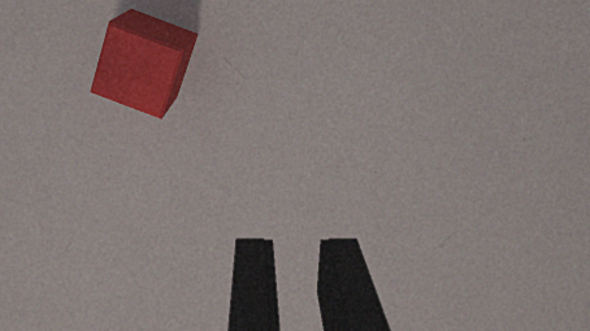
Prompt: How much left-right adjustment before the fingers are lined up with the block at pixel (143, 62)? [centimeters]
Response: left 4.7cm

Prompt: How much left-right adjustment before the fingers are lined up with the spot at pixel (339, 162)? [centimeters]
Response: right 2.8cm

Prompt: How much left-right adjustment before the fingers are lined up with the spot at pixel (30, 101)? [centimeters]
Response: left 10.3cm

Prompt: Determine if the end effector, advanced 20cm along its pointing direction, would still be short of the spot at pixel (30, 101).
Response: no

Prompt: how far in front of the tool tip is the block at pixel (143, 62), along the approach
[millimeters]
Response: around 85mm

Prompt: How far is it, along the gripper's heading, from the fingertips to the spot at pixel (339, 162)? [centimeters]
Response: around 10.0cm

